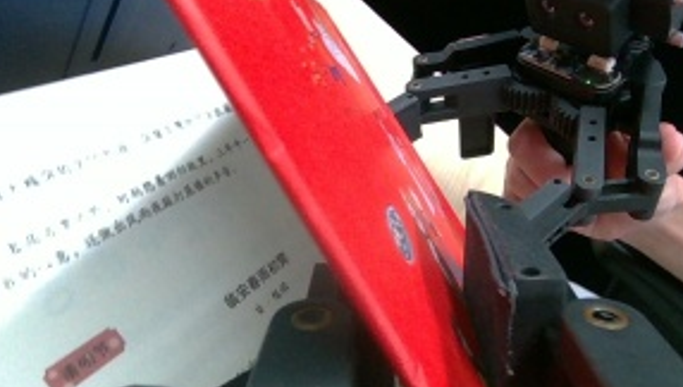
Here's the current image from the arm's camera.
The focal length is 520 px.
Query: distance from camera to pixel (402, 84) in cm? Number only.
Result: 43.5
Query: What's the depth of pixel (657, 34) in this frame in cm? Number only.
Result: 21.4
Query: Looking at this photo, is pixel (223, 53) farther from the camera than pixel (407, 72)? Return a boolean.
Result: False
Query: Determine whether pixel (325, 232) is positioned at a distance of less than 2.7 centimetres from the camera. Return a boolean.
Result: False
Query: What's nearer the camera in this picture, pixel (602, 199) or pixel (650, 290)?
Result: pixel (602, 199)
